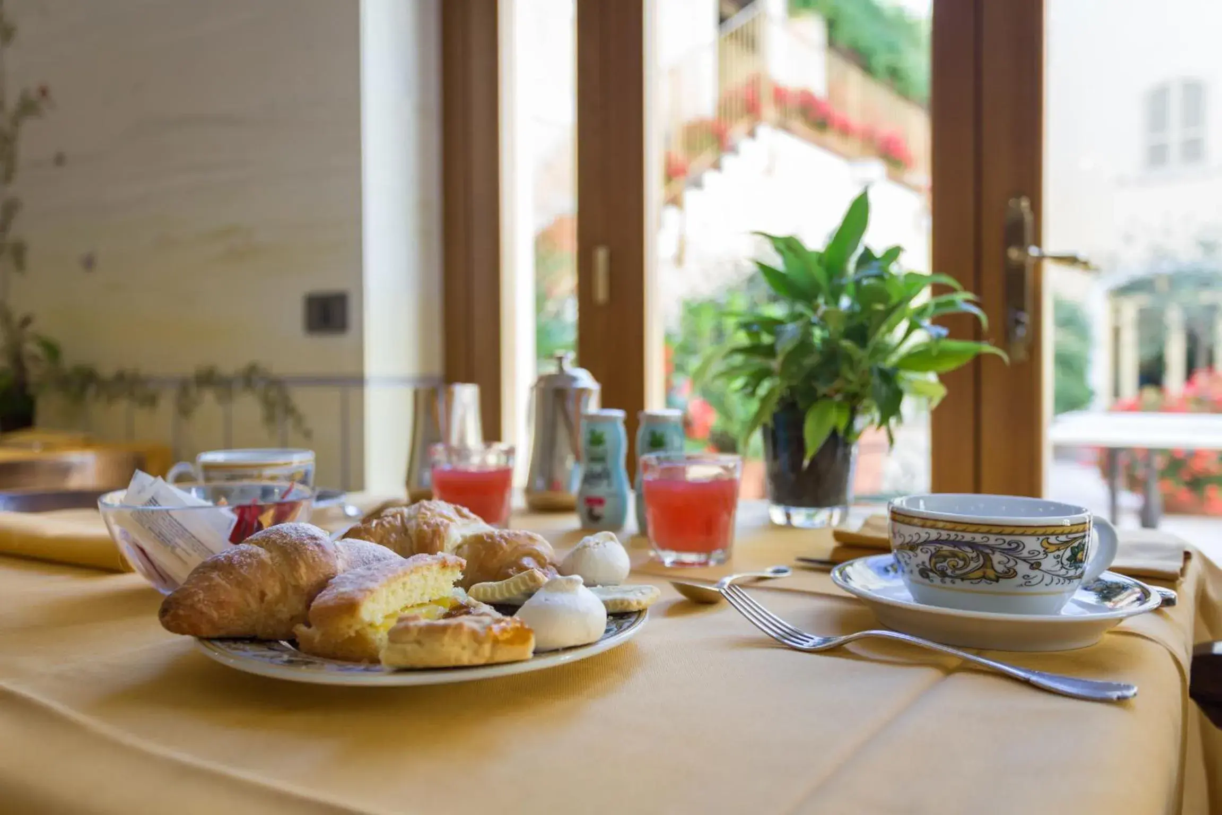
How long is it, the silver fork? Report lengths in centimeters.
approximately 21 centimetres
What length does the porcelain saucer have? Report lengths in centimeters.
approximately 16 centimetres
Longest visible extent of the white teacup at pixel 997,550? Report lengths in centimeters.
approximately 11 centimetres
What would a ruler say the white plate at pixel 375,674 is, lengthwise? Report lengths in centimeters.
approximately 19 centimetres
